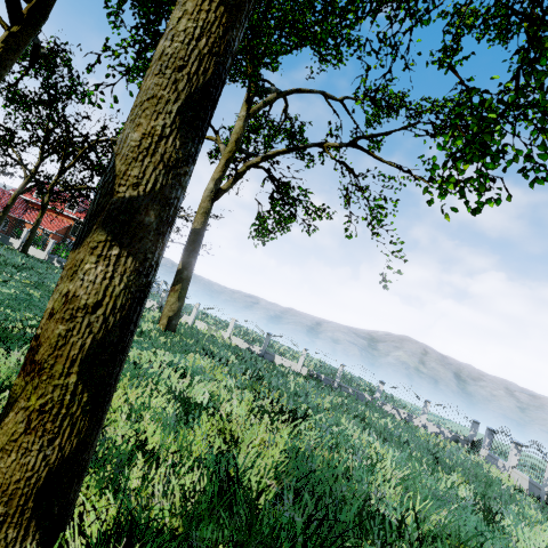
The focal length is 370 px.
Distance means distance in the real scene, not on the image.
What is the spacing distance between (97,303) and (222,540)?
14.7 feet

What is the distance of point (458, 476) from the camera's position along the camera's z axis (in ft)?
52.9

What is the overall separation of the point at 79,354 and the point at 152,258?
108cm

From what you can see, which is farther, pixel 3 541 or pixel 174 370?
pixel 174 370

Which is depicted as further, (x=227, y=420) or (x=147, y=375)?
(x=147, y=375)

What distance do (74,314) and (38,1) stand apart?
10.9m

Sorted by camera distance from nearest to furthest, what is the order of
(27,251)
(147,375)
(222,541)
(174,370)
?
(222,541) → (147,375) → (174,370) → (27,251)

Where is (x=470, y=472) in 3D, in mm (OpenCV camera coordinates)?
(9045, 9084, 18717)

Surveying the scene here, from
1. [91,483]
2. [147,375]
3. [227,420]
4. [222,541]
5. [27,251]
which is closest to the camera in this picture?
[91,483]

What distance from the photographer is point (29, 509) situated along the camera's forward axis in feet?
10.6

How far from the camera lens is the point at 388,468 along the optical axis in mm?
12395

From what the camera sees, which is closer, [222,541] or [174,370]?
[222,541]

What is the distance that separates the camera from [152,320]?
22.4 metres

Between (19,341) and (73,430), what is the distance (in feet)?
24.2

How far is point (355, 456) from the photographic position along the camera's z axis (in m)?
11.9

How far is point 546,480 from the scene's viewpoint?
61.7 ft

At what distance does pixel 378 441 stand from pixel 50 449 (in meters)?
15.9

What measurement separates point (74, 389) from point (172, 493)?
3355mm

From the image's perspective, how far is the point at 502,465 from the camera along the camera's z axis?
22740 mm

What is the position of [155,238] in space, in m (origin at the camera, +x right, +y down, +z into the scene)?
(-1.17, -0.36, 3.48)

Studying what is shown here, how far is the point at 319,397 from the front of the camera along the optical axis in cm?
1980

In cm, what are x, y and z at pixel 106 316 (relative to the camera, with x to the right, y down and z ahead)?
(-155, 38, 330)

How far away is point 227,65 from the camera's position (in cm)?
362
